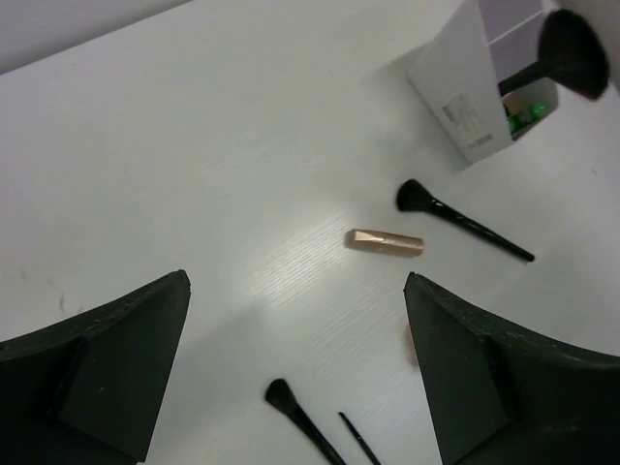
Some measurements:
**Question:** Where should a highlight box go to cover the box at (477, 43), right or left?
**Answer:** Right

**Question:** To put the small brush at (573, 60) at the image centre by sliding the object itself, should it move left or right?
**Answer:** Left

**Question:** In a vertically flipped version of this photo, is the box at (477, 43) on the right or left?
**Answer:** Right

